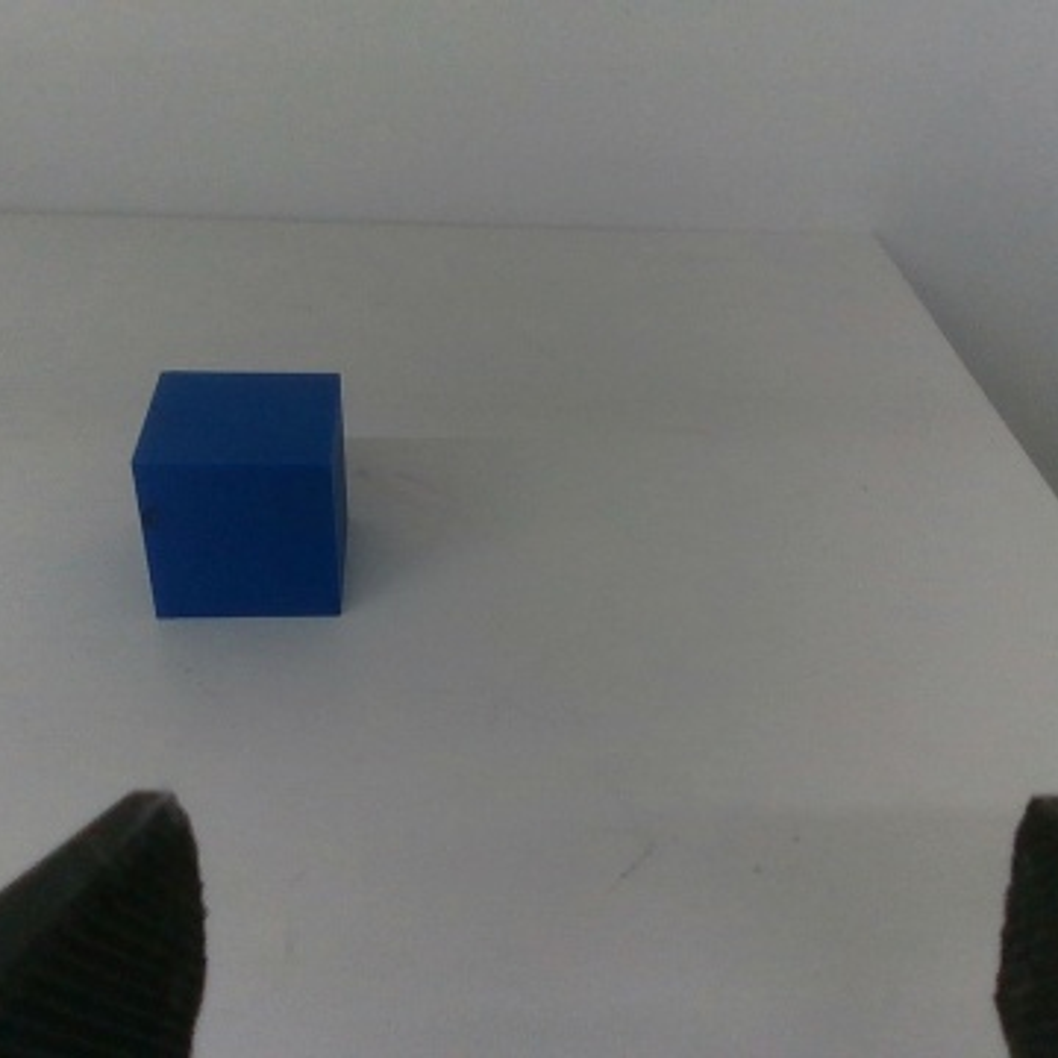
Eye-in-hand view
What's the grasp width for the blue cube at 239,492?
55 mm.
